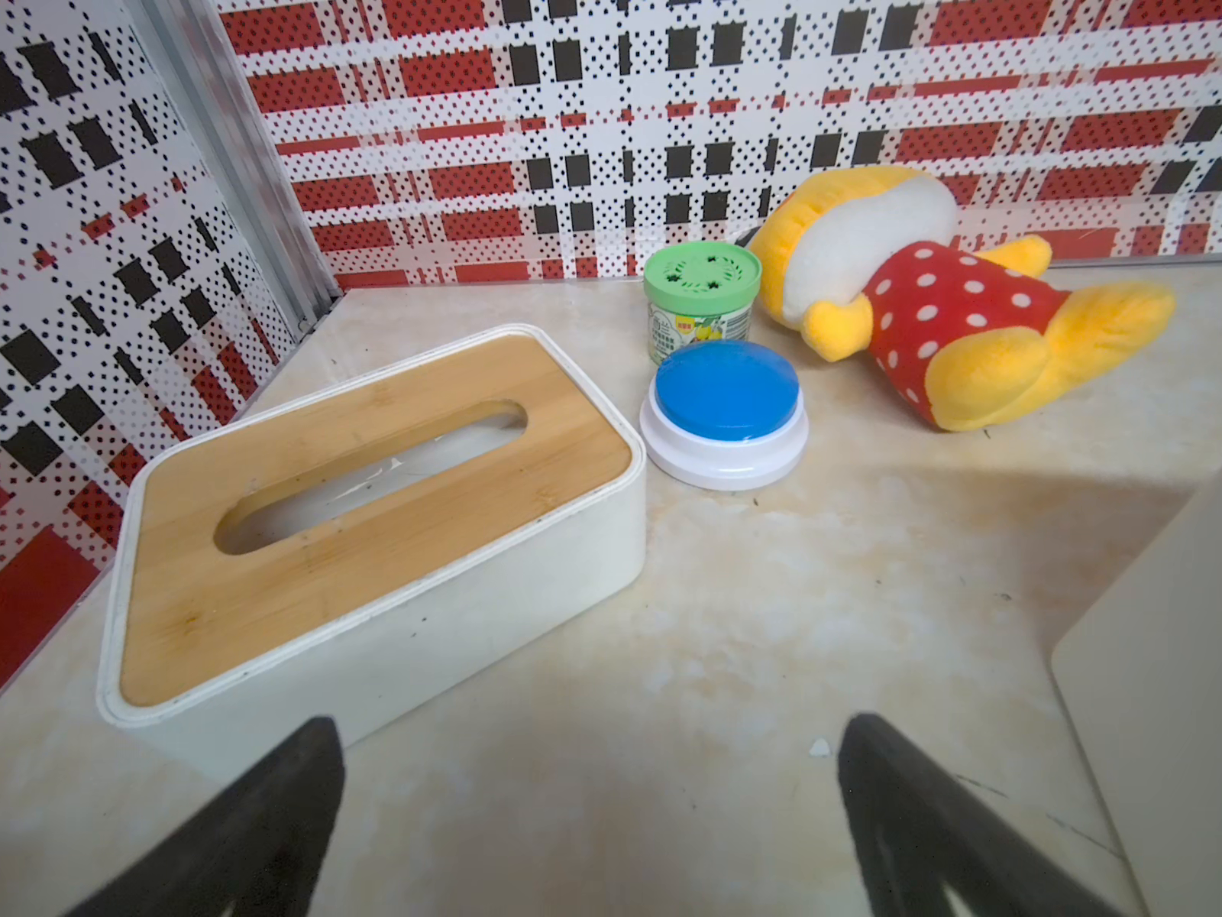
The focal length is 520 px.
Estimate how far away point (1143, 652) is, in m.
0.15
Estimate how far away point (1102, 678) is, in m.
0.16
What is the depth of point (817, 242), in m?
0.29
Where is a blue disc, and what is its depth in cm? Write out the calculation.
Location: (726, 383)
Opposite edges: (656, 390), (799, 390)
Apparent size = 799 - 656 = 143 px
True size ~ 7.1 cm
Distance = focal length * true size / apparent size = 520 * 7.1 / 143 = 25.8 cm
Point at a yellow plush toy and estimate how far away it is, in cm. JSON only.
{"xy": [981, 341], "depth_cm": 22.1}
